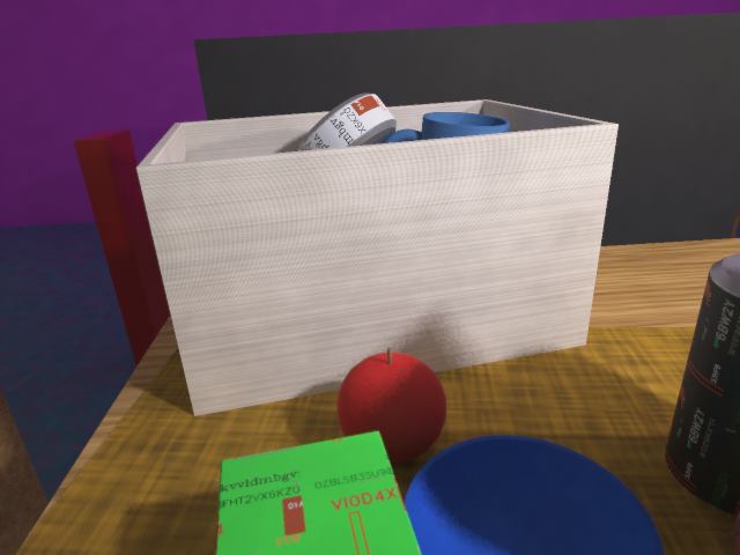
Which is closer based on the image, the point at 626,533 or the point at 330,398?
the point at 626,533

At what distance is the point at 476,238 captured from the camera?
34.7 centimetres

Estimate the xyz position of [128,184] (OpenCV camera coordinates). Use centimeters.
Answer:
(-66.4, -25.6, 141.2)

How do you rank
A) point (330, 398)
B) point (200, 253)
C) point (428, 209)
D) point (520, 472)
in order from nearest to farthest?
1. point (520, 472)
2. point (200, 253)
3. point (428, 209)
4. point (330, 398)

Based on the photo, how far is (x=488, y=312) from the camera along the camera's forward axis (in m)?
0.37

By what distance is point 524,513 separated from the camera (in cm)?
26.1

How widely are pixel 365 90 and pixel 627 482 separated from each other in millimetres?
572

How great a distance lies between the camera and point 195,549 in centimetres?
25.6

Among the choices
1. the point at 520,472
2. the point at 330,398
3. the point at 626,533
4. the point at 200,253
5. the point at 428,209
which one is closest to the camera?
the point at 626,533

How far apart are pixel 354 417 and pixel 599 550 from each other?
0.13m

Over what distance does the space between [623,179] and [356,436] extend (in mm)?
693

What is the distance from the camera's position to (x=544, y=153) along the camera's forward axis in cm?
33.4

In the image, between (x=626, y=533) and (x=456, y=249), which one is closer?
(x=626, y=533)

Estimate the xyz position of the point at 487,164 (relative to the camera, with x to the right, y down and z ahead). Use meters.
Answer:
(0.075, -0.072, 0.328)

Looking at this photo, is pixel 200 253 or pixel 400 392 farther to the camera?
pixel 200 253

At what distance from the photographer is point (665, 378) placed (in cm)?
36.4

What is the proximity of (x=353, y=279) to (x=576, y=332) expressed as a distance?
0.19m

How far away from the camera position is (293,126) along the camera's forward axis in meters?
0.48

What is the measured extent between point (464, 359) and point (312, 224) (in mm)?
157

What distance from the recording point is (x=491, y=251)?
354 millimetres

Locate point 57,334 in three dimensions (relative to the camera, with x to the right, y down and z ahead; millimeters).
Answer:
(-1132, 207, 1857)

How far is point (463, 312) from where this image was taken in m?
0.37

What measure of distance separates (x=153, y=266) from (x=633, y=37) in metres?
1.35
